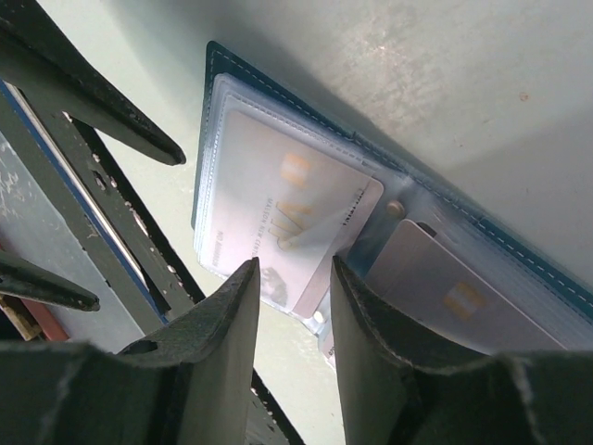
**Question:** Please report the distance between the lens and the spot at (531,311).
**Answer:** Approximately 9.9 cm.

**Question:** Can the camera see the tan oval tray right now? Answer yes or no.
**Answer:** No.

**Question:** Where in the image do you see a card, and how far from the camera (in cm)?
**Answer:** (272,204), 14.2 cm

